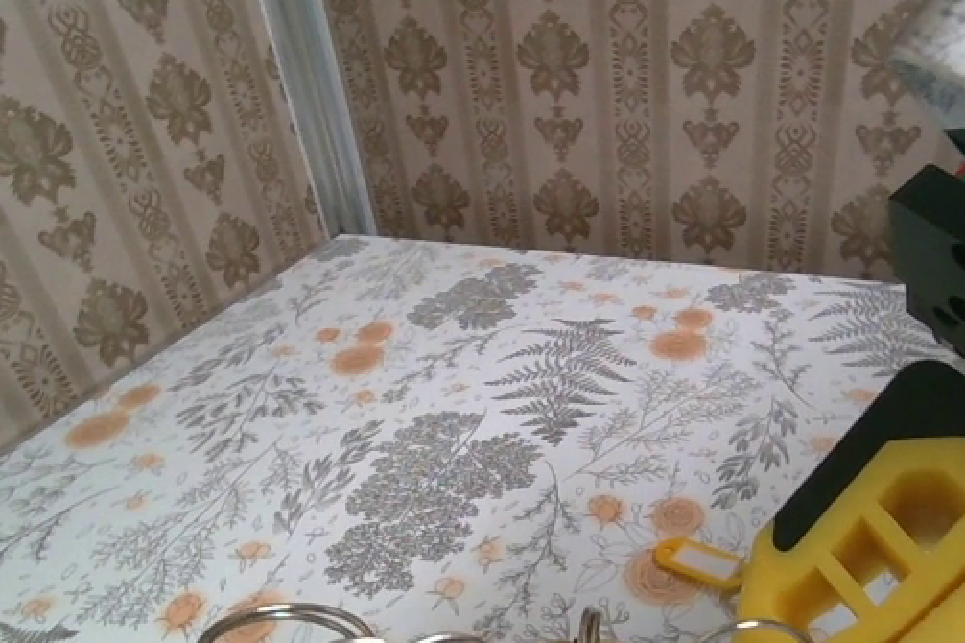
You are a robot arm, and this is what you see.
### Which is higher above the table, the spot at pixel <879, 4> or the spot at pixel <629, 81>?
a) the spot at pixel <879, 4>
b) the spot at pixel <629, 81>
a

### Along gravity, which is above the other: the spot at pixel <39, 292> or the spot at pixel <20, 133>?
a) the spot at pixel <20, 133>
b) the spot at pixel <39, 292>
a

